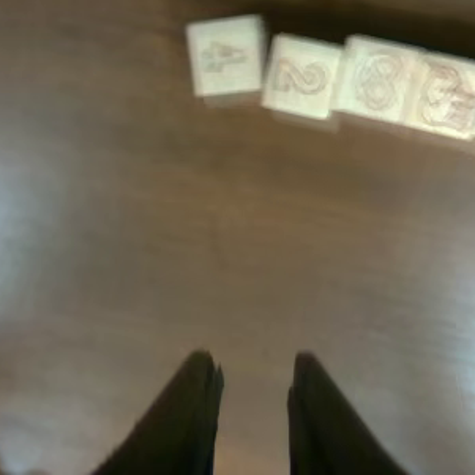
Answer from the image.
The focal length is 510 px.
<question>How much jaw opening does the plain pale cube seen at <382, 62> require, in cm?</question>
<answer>2.8 cm, roughly.</answer>
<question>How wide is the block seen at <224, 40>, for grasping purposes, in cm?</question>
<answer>It measures about 3.0 cm.</answer>
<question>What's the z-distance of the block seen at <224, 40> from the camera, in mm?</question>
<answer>The camera is 215 mm from the block seen at <224, 40>.</answer>
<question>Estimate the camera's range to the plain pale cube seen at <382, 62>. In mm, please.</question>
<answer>I'd estimate 208 mm.</answer>
